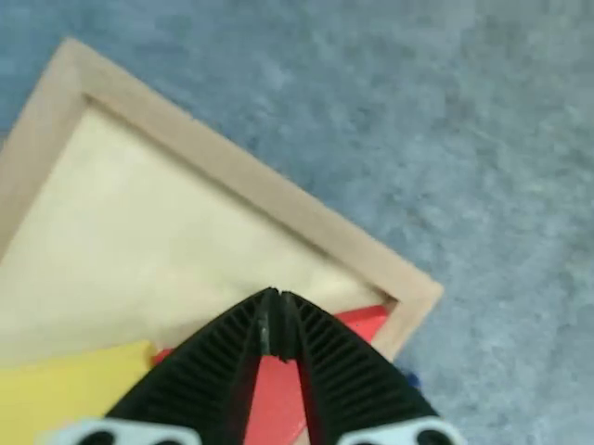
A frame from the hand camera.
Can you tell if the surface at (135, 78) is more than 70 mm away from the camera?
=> yep
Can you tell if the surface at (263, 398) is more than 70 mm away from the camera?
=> yep
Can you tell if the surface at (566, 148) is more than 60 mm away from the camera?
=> yep
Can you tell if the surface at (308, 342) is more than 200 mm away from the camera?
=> nope
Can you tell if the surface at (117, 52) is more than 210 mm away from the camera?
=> nope
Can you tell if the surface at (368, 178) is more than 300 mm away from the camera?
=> nope
